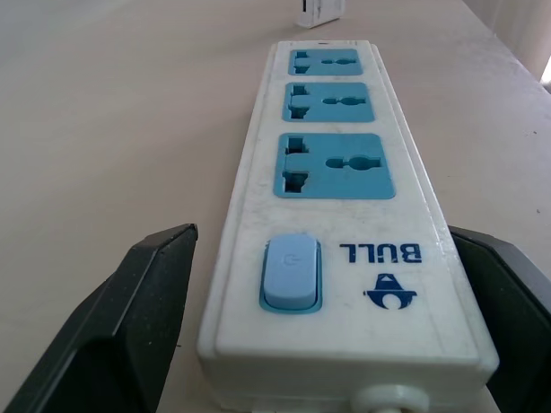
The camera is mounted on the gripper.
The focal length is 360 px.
less depth (the white charger located at (x=319, y=7) vs point (x=349, y=119)): point (x=349, y=119)
camera range to the blue switch located at (x=290, y=270): 74 mm
point (x=313, y=277) camera range: 73 mm
greater camera distance (point (x=510, y=347), point (x=241, y=213)): point (x=241, y=213)
the blue switch located at (x=290, y=270) / the white charger located at (x=319, y=7) distance: 284 mm
point (x=532, y=157) depth (from camera): 162 mm
point (x=297, y=177) depth value: 104 mm
point (x=239, y=307) z-depth: 71 mm
